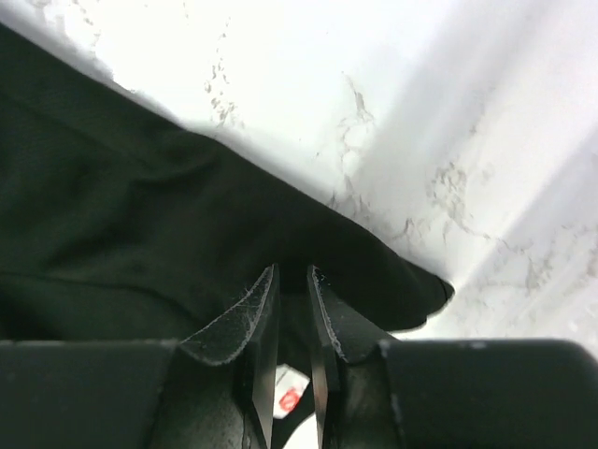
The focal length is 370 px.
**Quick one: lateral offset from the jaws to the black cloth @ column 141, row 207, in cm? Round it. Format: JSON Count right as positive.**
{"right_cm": -6}

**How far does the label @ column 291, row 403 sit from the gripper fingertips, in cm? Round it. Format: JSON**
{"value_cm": 9}

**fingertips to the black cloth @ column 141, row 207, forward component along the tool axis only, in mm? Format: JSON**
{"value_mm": 25}

